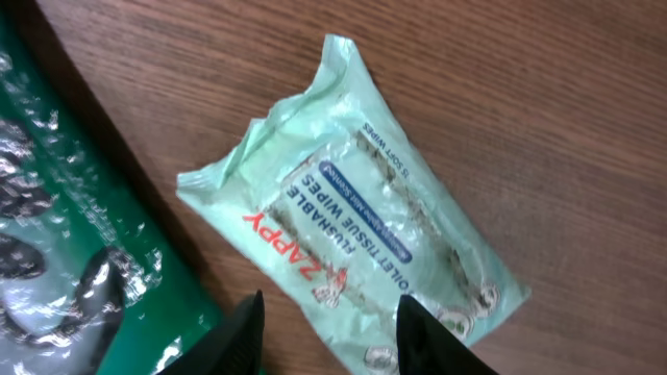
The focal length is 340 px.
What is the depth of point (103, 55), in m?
0.12
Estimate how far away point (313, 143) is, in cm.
12.5
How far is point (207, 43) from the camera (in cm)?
12.1
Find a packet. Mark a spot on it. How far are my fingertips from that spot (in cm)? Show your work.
Where the fingertips would meet: at (329, 310), depth ~ 9.5 cm
Packet: at (325, 198), depth ~ 12.7 cm
Forward = object depth - fingertip depth = 12.7 - 9.5 = 3.2 cm
Right of the fingertips ~ -0.2 cm
Down from the fingertips ~ -3.0 cm
Straight-line distance = sqrt(forward**2 + right**2 + down**2) = sqrt(3.2**2 + (-0.2)**2 + (-3.0)**2) = 4.4 cm
